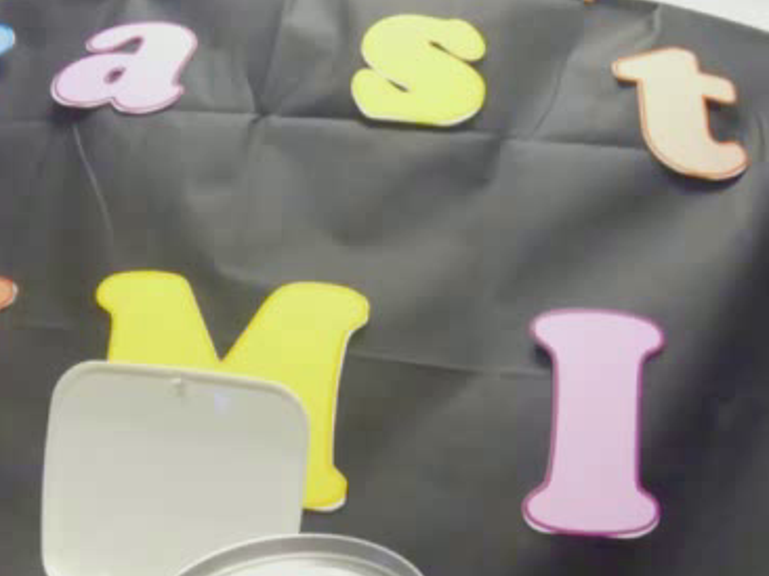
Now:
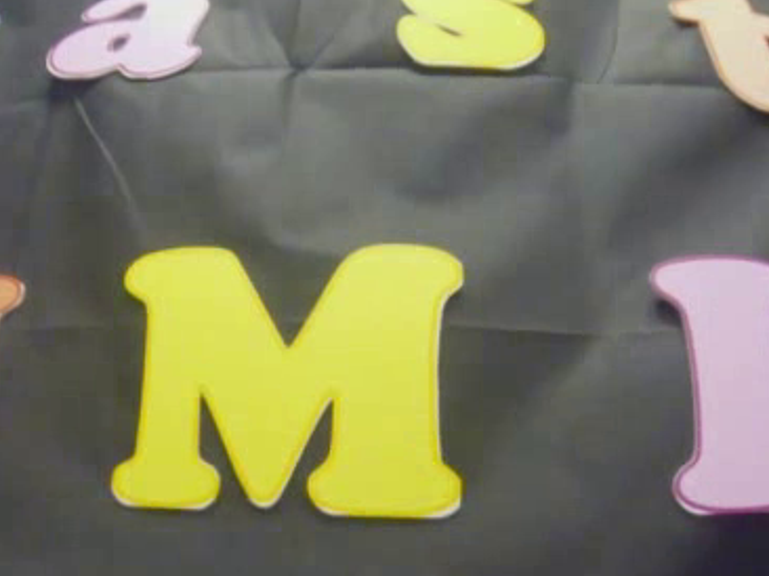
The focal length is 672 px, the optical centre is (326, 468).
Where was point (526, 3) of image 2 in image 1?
[475, 59]
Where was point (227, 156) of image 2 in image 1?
[190, 192]
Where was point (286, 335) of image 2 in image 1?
[220, 352]
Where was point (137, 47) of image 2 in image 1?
[129, 81]
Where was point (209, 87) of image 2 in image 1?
[184, 125]
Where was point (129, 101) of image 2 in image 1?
[116, 133]
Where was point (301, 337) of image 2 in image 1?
[231, 355]
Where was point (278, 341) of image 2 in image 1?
[213, 356]
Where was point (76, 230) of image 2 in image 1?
[62, 243]
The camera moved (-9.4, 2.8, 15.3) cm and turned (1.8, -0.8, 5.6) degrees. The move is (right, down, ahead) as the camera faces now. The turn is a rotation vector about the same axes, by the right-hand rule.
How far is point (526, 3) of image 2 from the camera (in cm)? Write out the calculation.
Match in image 1: (475, 59)
Lens distortion: too large to triangulate
Depth by eye ≈ 65.3 cm
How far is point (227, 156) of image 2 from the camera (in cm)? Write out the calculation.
Match in image 1: (190, 192)
Lens distortion: too large to triangulate
Depth by eye ≈ 68.9 cm
